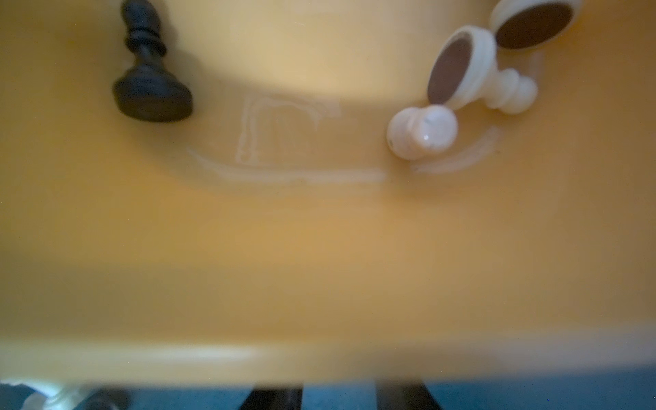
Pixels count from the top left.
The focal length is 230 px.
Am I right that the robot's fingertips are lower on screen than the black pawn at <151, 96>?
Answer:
yes
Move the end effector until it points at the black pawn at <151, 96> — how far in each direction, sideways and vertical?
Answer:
2 inches left, 3 inches up
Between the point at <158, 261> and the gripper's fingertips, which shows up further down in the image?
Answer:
the gripper's fingertips
